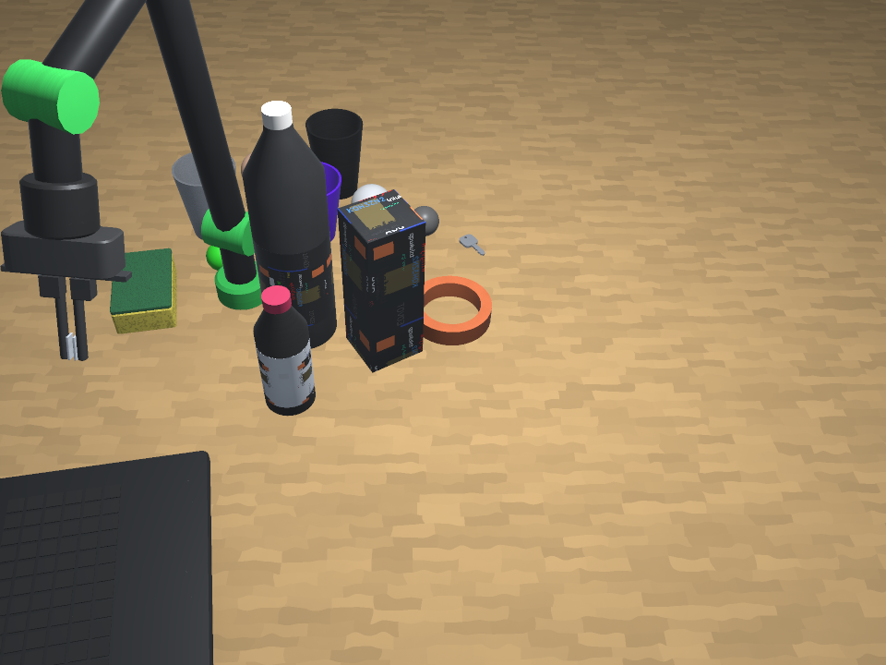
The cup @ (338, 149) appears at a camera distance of 120 centimetres.
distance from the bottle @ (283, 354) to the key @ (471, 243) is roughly 39 centimetres
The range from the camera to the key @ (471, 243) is 121 centimetres.
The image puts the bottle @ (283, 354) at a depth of 91 centimetres.
